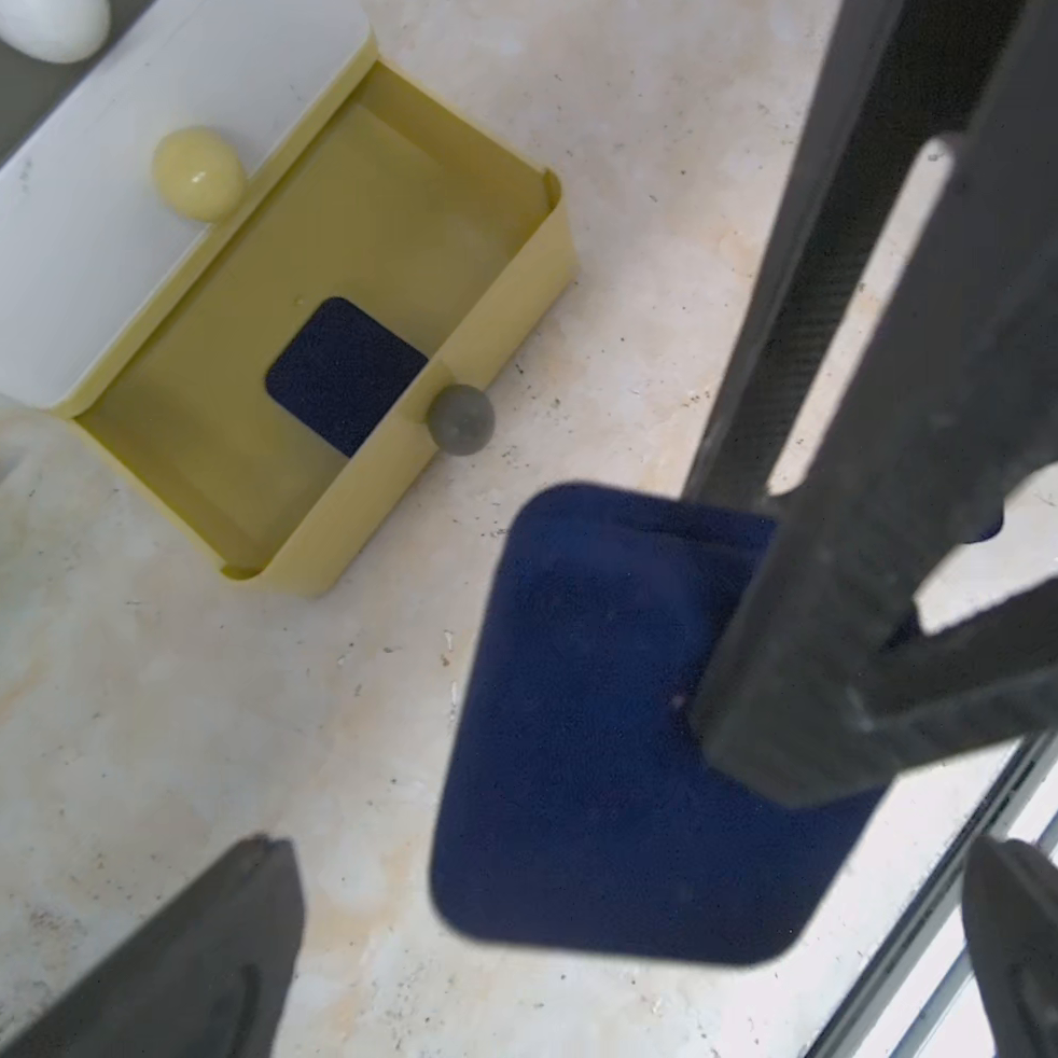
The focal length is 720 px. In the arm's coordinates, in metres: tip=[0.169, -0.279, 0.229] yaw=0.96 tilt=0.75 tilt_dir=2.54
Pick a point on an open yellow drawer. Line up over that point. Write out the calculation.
Open yellow drawer: at (401, 483)
Where the gripper would land: (607, 859)
Error right in the picture ≈ -0.092 m
Error up in the picture ≈ 0.097 m
Picture right, in the arm's axes = (cos(yaw), sin(yaw)) = (cos(0.96), sin(0.96)) = (0.574, 0.819)
Picture up, in the arm's axes = (-sin(yaw), cos(yaw)) = (-0.819, 0.574)
Move = error right × picture right + error up × picture up = -0.092 × (0.574, 0.819) + 0.097 × (-0.819, 0.574) = (-0.132, -0.020) m
Target = tip + move = (0.169, -0.279) + (-0.132, -0.020) = (0.037, -0.299) m
Length of the move = √((-0.132)² + (-0.020)²) = 0.134 m
Already lined up (within 0.02 m)? 0.134 ≥ 0.02, so no
